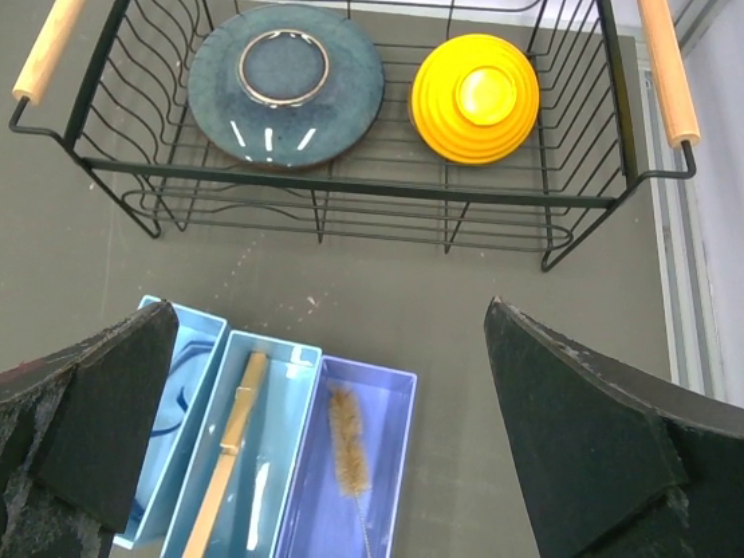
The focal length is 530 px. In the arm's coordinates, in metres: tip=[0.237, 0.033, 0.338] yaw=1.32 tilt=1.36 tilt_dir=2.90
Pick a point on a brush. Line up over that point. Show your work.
Brush: pixel (345, 413)
Going straight down, the gripper lands at: (344, 442)
Offset right in the picture: about 0.000 m
Offset up in the picture: about 0.023 m
Picture right, in the arm's axes = (cos(yaw), sin(yaw)) = (cos(1.32), sin(1.32)) = (0.248, 0.969)
Picture up, in the arm's axes = (-sin(yaw), cos(yaw)) = (-0.969, 0.248)
Move = offset right * picture right + offset up * picture up = 0.000 * (0.248, 0.969) + 0.023 * (-0.969, 0.248) = (-0.022, 0.006) m
Goal = tip + move = (0.237, 0.033) + (-0.022, 0.006) = (0.215, 0.039) m
Distance to move = sqrt((-0.022)^2 + 0.006^2) = 0.023 m
Lined up before the move (within 0.02 m)? 0.023 >= 0.02, so no
